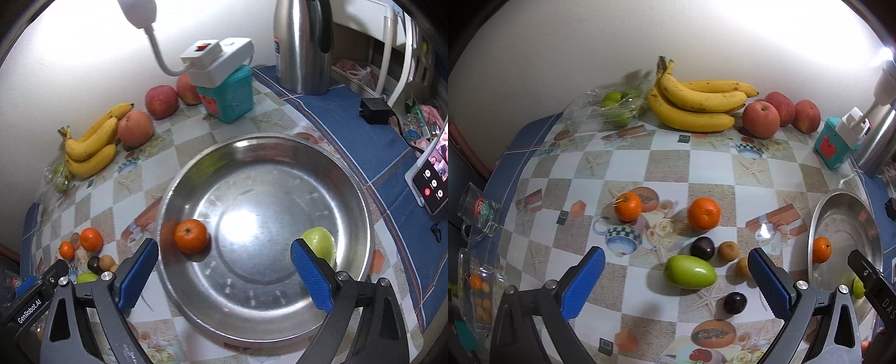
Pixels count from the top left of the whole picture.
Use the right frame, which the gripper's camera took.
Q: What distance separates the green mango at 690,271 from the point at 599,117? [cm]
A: Close to 32.3 cm.
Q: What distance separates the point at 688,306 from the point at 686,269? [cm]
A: Close to 5.5 cm.
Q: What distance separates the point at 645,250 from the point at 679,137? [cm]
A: Close to 20.0 cm.
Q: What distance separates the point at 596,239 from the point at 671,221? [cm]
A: Close to 10.7 cm.
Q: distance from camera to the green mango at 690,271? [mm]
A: That's 159 mm.
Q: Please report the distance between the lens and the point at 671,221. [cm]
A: Approximately 22.3 cm.
